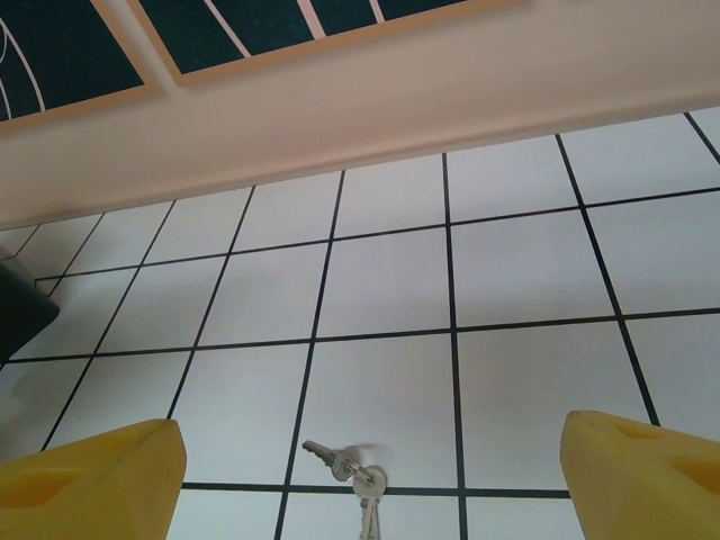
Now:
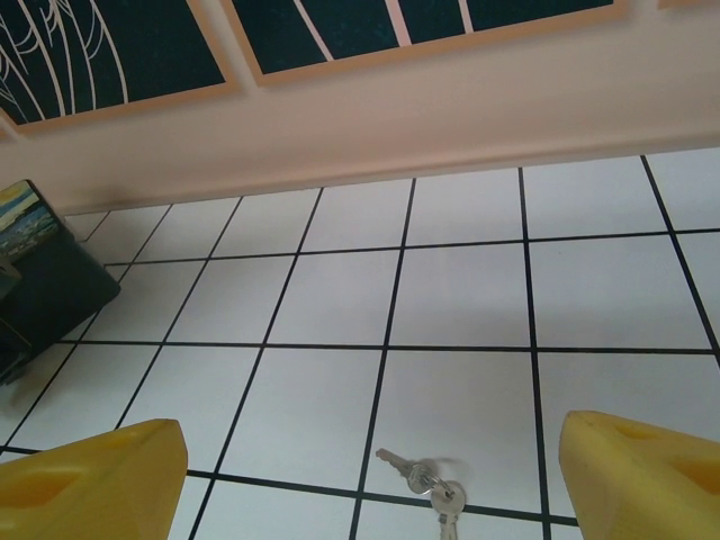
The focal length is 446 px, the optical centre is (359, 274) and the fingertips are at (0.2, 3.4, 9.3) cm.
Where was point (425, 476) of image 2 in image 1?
[347, 463]
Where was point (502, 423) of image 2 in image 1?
[422, 404]
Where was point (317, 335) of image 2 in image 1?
[247, 334]
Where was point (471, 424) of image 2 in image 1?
[394, 408]
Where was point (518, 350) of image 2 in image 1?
[438, 332]
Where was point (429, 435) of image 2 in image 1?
[353, 423]
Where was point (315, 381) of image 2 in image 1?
[244, 380]
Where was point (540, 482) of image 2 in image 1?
[457, 456]
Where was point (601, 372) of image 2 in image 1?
[515, 347]
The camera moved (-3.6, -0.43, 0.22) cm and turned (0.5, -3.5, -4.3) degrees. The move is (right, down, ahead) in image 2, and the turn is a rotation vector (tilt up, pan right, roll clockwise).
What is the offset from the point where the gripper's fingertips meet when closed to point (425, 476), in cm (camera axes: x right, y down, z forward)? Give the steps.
In image 1: (347, 463)
Lens distortion: small
Corrected for the turn = (347, 463) rotated by (-0.5, 3.5, 4.3) degrees = (360, 467)
Disparity in x = 360 - 425 = -65 px
Pixels from centre = 360 - 359 = 1 px
Depth = (focal length * move right - pixels from centre * move ahead) / disparity = (446 * (-3.6) - 1 * 0.22) / (-65) = (-1605.6 - 0.22) / (-65) = -1605.82 / (-65) = 24.7 cm
Right of the camera = (x - centre x) * depth / focal length = (425 - 359) * 24.7 / 446 = 3.7 cm
Down from the camera = (y - centre y) * depth / focal length = (476 - 274) * 24.7 / 446 = 11.2 cm
Offset = (right, down, depth) - fingertips = (3.7, 11.2, 24.7) - (0.2, 3.4, 9.3) = (3.5, 7.8, 15.4) cm
Would the fingertips close on that exact spot? no
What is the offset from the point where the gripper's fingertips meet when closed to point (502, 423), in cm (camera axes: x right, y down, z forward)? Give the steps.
In image 1: (422, 404)
Lens distortion: small
Corrected for the turn = (422, 404) rotated by (-0.5, 3.5, 4.3) degrees = (440, 415)
Disparity in x = 440 - 502 = -62 px
Pixels from centre = 440 - 359 = 81 px
Depth = (focal length * move right - pixels from centre * move ahead) / disparity = (446 * (-3.6) - 81 * 0.22) / (-62) = (-1605.6 - 17.82) / (-62) = -1623.42 / (-62) = 26.2 cm
Right of the camera = (x - centre x) * depth / focal length = (502 - 359) * 26.2 / 446 = 8.4 cm
Down from the camera = (y - centre y) * depth / focal length = (423 - 274) * 26.2 / 446 = 8.8 cm
Offset = (right, down, depth) - fingertips = (8.4, 8.8, 26.2) - (0.2, 3.4, 9.3) = (8.2, 5.4, 16.9) cm
Would the fingertips close on that exact spot? no
